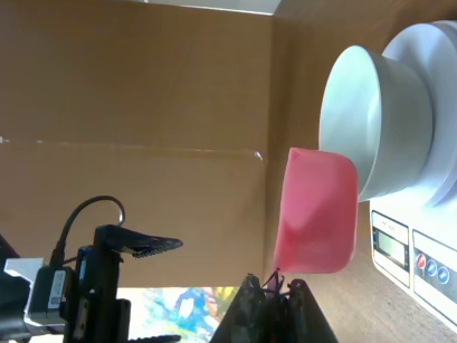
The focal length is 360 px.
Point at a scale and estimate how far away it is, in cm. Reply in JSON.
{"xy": [437, 219], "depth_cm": 26.3}
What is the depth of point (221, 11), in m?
1.060
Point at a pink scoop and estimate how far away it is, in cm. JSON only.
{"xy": [319, 201], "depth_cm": 10.6}
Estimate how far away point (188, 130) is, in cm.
105.4
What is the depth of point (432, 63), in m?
0.245
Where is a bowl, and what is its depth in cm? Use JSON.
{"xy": [360, 103], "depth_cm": 32.4}
